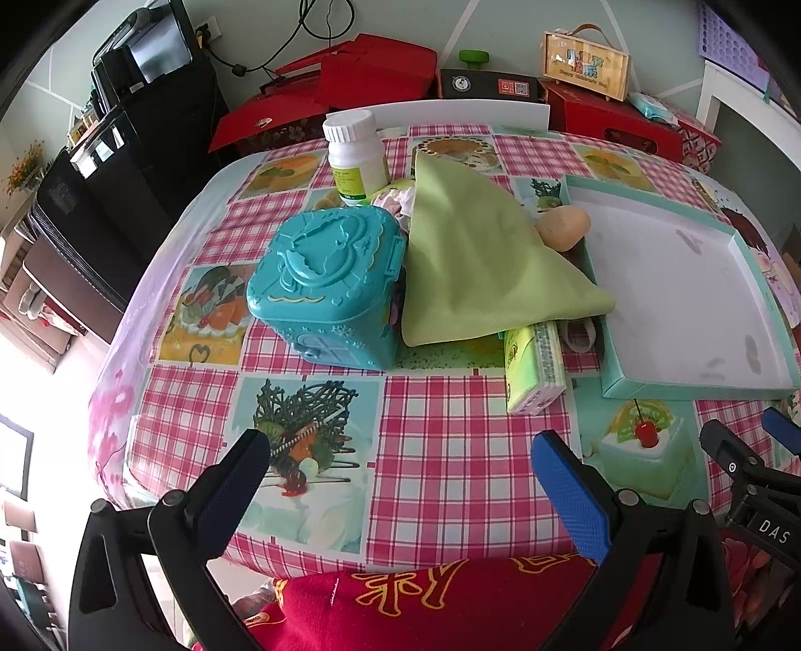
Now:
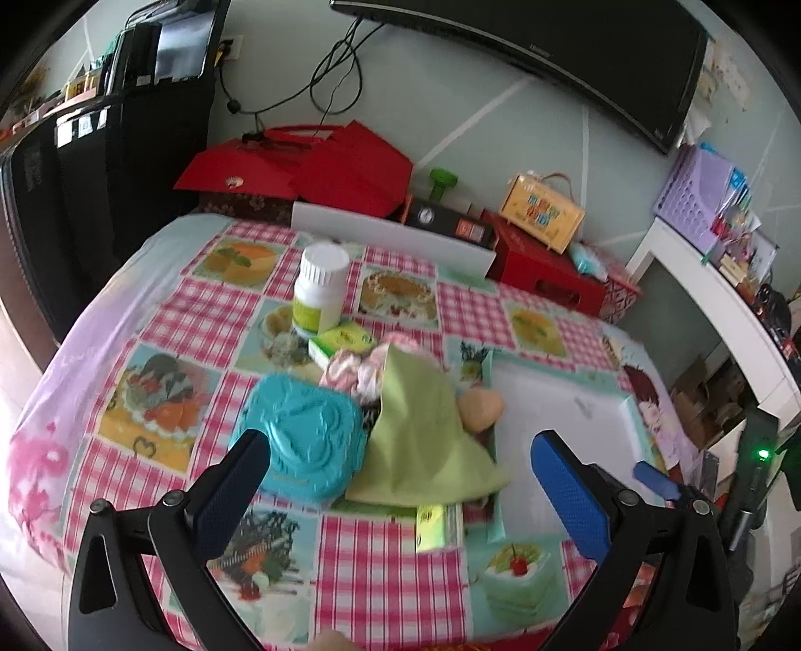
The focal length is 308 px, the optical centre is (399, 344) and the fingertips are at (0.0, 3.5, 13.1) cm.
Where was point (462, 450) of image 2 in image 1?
[542, 258]
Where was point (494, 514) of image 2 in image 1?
[606, 350]
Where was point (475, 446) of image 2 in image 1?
[561, 259]
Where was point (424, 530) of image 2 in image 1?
[512, 372]
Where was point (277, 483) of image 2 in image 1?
[293, 311]
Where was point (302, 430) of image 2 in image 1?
[320, 248]
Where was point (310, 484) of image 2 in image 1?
[327, 300]
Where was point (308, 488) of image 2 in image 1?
[325, 304]
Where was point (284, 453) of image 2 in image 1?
[298, 272]
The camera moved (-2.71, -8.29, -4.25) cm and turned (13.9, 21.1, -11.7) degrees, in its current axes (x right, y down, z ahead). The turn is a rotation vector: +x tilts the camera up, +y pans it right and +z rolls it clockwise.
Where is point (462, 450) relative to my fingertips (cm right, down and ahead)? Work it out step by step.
Match in image 1: (542, 258)
Lens distortion: too large to triangulate
Depth by eye ~ 23.8 cm
Right of the camera ~ 5.2 cm
Down from the camera ~ 8.7 cm
From the fingertips = (right, down, depth) - fingertips = (5.2, 8.7, 23.8) - (0.0, 3.5, 13.1) = (5.2, 5.2, 10.7) cm
Between the fingers? no
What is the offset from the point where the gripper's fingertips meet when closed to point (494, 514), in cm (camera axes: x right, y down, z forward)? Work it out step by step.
Match in image 1: (606, 350)
Lens distortion: too large to triangulate
Depth by eye ~ 23.4 cm
Right of the camera ~ 8.5 cm
Down from the camera ~ 15.0 cm
From the fingertips = (right, down, depth) - fingertips = (8.5, 15.0, 23.4) - (0.0, 3.5, 13.1) = (8.5, 11.5, 10.3) cm
Between the fingers? no
